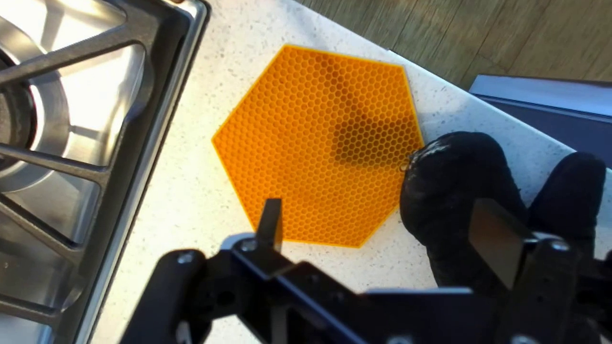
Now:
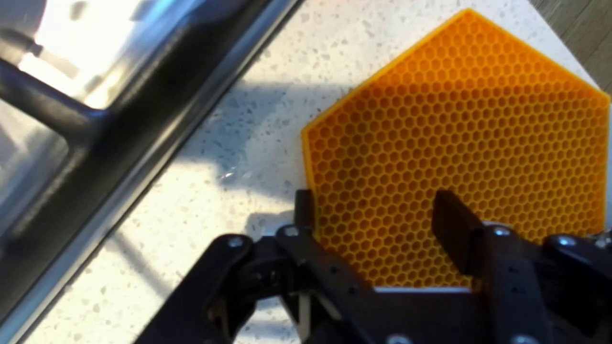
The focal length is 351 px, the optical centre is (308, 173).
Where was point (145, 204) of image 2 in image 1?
[147, 195]
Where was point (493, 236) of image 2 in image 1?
on the gripper
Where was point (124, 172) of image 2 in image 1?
[126, 188]
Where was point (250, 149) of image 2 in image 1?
[190, 156]
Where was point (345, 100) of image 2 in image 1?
[229, 118]
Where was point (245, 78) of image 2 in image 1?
[173, 121]
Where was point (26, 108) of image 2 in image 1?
[77, 175]
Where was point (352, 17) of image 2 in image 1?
[220, 69]
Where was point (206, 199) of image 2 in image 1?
[176, 186]
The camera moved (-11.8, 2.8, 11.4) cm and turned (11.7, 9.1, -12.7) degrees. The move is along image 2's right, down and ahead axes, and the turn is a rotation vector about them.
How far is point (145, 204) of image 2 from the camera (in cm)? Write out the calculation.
In image 1: (147, 195)
Lens distortion: small
Corrected for the turn = (147, 195) rotated by (-11.7, -9.1, 12.7) degrees = (59, 226)
Disparity in x = 59 - 145 = -86 px
Pixels from centre = 59 - 308 = -249 px
Depth = (focal length * move right - pixels from centre * move ahead) / disparity = (351 * (-11.8) - (-249) * 11.4) / (-86) = (-4141.8 - (-2838.6)) / (-86) = -1303.2 / (-86) = 15.2 cm
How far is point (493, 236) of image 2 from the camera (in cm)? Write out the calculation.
In image 1: it moves with the camera, so can't triangulate
Depth ~ 12.0 cm
